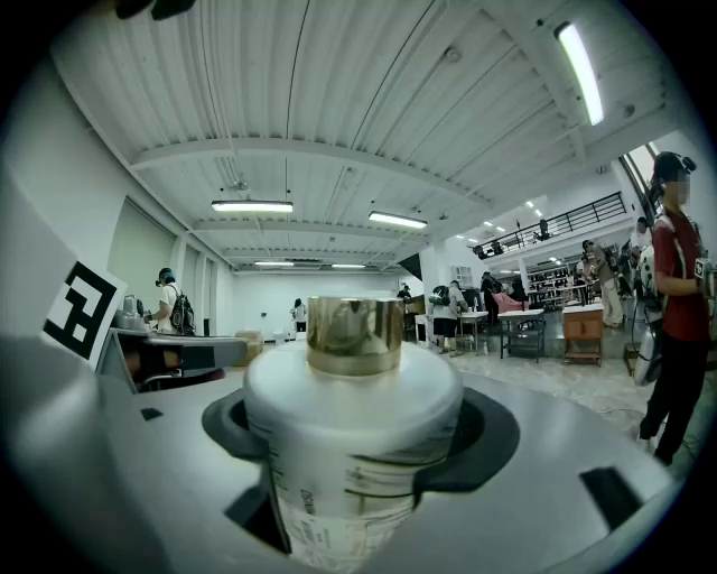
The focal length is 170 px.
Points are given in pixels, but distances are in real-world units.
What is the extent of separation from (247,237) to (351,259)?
9.594 ft

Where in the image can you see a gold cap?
[354, 333]

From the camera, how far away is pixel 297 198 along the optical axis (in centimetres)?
241.6

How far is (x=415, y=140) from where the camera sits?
1466 millimetres

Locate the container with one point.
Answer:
(352,448)

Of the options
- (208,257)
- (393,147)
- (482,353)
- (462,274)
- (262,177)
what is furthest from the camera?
(462,274)

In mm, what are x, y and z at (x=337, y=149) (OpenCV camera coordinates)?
(-212, -1445, 1521)

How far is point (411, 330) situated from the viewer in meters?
4.65

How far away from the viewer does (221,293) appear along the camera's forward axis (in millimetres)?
4185

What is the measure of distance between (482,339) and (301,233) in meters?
4.38

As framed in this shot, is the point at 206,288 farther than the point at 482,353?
Yes

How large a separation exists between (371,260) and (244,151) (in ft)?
14.65

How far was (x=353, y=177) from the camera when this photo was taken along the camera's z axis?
2069 mm

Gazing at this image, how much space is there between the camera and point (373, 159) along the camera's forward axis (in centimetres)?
166.3

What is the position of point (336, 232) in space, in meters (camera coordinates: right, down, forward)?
(-0.432, -1.077, 3.384)

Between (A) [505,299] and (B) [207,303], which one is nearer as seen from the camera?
(A) [505,299]

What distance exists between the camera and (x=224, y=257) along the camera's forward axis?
3938 millimetres

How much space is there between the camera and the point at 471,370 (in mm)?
2074

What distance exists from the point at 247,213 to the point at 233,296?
360.2 cm
